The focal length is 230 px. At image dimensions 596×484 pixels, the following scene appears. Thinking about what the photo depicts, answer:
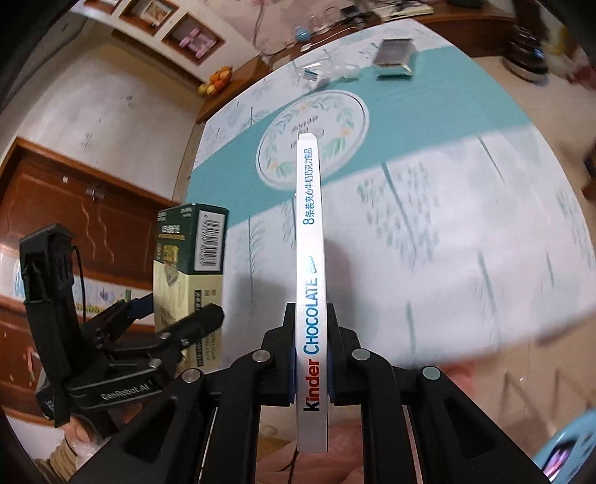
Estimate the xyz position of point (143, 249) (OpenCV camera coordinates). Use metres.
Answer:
(-1.590, -0.054, 1.787)

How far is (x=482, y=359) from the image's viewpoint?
4.50 inches

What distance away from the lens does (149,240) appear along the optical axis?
73.33 inches

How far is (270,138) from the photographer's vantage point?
11.13 inches

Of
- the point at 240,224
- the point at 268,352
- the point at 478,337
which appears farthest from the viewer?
the point at 240,224

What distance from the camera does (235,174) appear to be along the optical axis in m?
0.301

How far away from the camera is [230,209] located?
0.283m

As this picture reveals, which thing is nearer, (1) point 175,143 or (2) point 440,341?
(2) point 440,341

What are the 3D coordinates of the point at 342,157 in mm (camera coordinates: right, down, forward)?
(34, -98, 215)

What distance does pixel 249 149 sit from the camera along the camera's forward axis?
0.301 m

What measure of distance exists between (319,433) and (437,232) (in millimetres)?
153

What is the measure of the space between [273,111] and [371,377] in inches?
14.16

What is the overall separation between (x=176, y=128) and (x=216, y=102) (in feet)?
5.428

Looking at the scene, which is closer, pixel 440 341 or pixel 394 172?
pixel 440 341

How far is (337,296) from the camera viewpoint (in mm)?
183

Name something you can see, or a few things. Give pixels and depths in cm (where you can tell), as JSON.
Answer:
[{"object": "fruit bowl", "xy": [218, 80], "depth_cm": 106.8}, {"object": "table", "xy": [466, 231], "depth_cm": 14.3}, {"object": "teal band", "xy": [428, 108]}, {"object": "pale wall", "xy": [123, 115]}, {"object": "wooden cabinet", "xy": [75, 209]}]

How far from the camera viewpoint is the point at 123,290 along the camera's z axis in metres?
1.487

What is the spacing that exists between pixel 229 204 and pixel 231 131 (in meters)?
0.169
